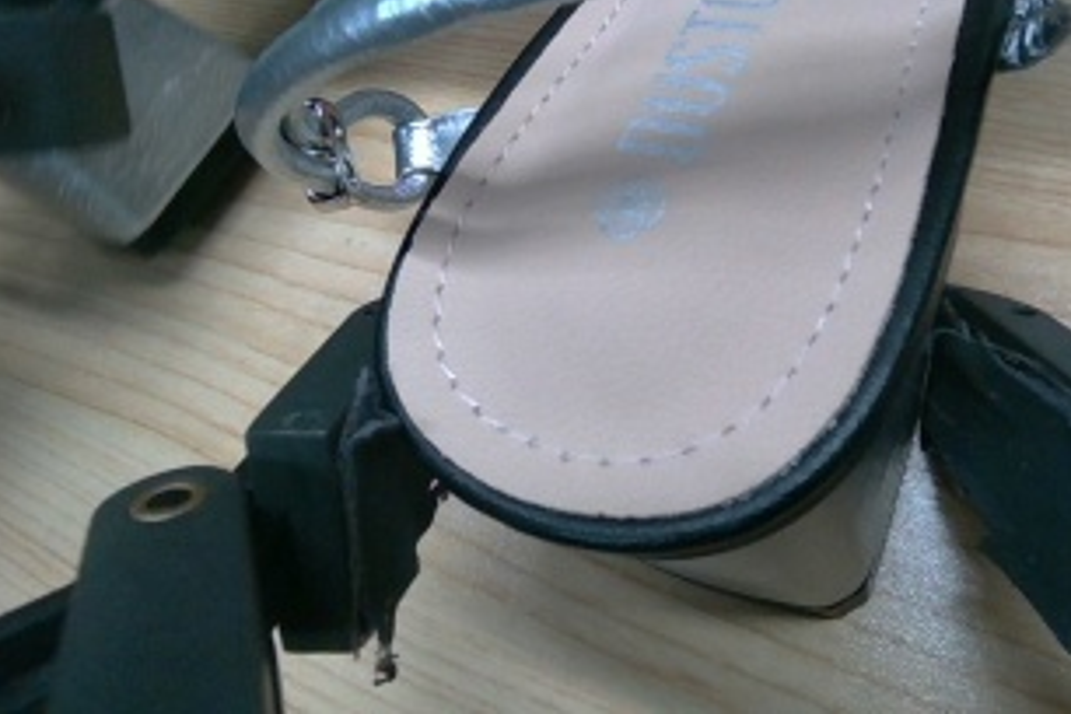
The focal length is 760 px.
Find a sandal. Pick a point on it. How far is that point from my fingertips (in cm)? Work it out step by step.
Where the fingertips would meet: pixel (681, 351), depth ≈ 11.2 cm
Sandal: pixel (652, 355), depth ≈ 6.3 cm
Ahead = object depth - fingertip depth = 6.3 - 11.2 = -4.9 cm
Right of the fingertips ≈ -0.6 cm
Down from the fingertips ≈ -0.3 cm
Distance = sqrt(ahead^2 + right^2 + down^2) = sqrt((-4.9)^2 + (-0.6)^2 + (-0.3)^2) = 4.9 cm
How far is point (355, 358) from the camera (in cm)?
7.9
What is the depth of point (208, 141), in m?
0.166
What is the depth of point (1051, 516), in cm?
7.0
